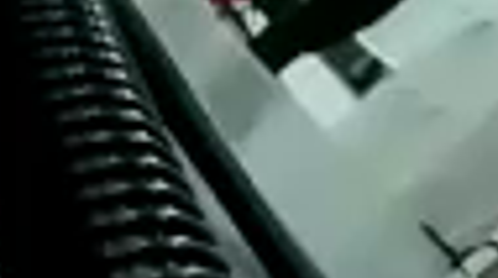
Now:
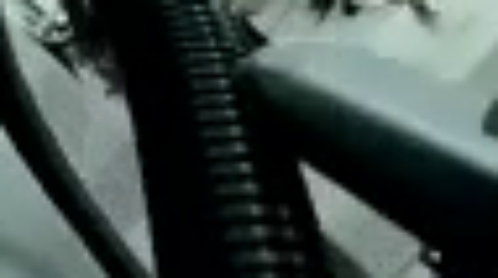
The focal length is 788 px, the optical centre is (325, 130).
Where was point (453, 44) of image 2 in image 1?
out of view
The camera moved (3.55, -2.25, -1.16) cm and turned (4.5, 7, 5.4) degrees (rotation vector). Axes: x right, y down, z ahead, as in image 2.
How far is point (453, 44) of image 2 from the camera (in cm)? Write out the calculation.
In image 1: out of view, so can't triangulate
Depth by eye ≈ 330.9 cm
